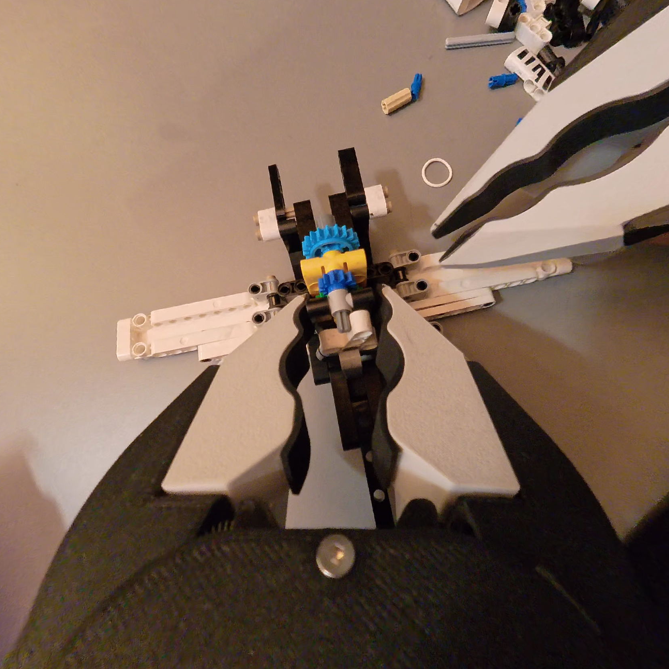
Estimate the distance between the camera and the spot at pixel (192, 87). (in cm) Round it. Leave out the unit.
20

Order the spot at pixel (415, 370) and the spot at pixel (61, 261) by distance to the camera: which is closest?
spot at pixel (415, 370)

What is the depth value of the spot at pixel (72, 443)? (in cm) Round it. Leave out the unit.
18

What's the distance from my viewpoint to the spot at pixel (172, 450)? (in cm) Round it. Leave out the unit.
7

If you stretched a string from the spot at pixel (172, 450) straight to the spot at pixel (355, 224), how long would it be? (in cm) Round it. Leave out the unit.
12

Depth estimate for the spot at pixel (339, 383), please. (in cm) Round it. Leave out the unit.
14

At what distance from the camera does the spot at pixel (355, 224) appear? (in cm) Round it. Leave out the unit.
15

